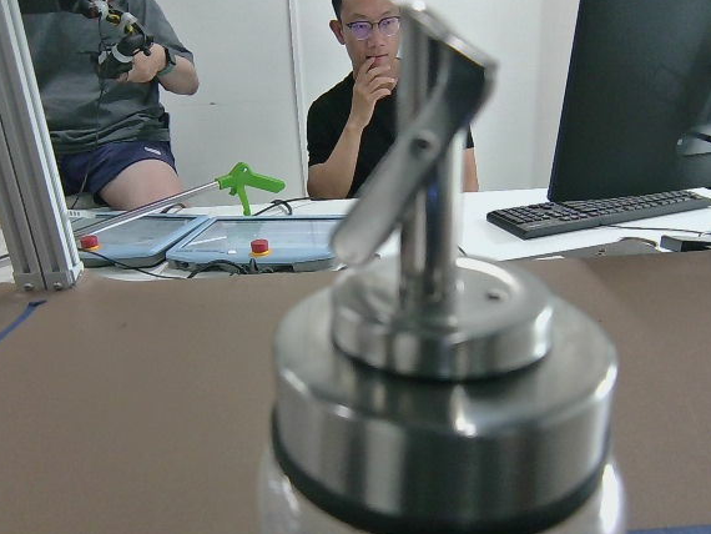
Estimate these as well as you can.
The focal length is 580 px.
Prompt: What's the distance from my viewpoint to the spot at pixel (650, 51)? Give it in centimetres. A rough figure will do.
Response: 70 centimeters

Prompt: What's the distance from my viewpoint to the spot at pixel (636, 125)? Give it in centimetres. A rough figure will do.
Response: 74 centimeters

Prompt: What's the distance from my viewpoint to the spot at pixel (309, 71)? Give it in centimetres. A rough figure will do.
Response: 242 centimeters

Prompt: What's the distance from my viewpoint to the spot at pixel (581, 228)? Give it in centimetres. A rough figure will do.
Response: 107 centimeters

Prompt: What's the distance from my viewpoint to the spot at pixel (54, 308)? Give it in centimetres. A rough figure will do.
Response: 62 centimeters

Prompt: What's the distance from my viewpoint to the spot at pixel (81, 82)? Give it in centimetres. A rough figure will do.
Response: 158 centimeters

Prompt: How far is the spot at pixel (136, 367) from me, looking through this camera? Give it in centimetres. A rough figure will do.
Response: 50 centimeters

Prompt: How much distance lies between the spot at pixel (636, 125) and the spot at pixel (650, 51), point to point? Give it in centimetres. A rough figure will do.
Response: 9 centimeters

